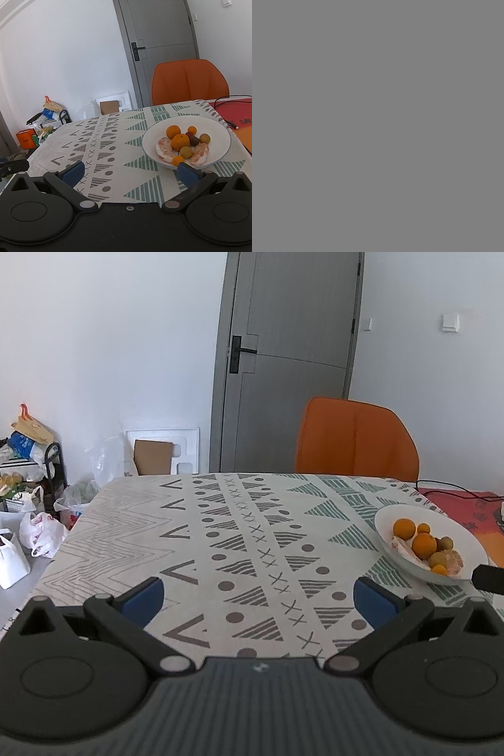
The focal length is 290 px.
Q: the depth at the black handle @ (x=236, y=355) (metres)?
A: 1.54 metres
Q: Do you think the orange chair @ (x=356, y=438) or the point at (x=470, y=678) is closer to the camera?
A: The point at (x=470, y=678)
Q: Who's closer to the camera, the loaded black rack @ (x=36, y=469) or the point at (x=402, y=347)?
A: The point at (x=402, y=347)
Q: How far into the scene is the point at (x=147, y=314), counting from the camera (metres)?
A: 1.32 metres
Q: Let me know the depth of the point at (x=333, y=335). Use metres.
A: 1.57 metres
